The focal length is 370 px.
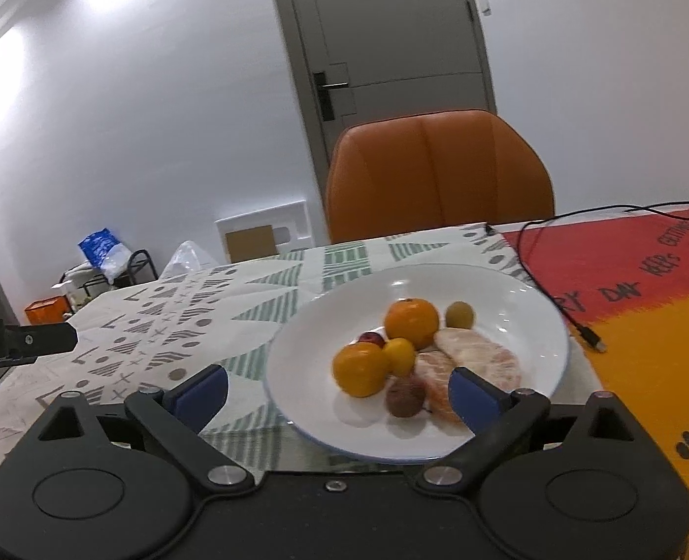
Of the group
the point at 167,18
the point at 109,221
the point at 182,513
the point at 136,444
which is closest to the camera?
the point at 182,513

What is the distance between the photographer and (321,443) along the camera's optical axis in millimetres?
172

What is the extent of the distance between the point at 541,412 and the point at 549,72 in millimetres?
1282

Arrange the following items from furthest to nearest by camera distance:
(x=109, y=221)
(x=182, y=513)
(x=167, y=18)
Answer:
1. (x=109, y=221)
2. (x=167, y=18)
3. (x=182, y=513)

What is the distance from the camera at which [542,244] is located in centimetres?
41.2

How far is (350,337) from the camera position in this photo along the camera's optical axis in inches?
11.83

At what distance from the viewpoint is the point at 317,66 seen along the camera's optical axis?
1.440 m

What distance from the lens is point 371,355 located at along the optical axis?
0.778 ft

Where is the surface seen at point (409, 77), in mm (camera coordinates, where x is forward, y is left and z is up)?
(1448, -293, 901)

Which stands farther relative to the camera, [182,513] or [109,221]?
[109,221]

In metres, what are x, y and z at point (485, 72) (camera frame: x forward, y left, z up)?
(1.409, -0.651, 0.951)

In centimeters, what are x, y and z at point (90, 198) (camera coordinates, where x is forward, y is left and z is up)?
(171.2, 145.7, 47.4)

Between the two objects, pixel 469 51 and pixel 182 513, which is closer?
pixel 182 513

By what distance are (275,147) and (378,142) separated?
1.029 metres

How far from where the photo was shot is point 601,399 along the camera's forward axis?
74 millimetres

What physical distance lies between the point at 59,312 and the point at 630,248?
8.805 feet

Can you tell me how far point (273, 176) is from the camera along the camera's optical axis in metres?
1.669

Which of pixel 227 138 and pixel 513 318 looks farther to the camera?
pixel 227 138

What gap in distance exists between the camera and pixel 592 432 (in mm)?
66

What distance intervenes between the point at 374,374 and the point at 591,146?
1034 mm

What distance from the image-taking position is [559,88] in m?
0.911

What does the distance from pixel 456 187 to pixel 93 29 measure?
2053mm

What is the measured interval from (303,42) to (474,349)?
5.326 feet
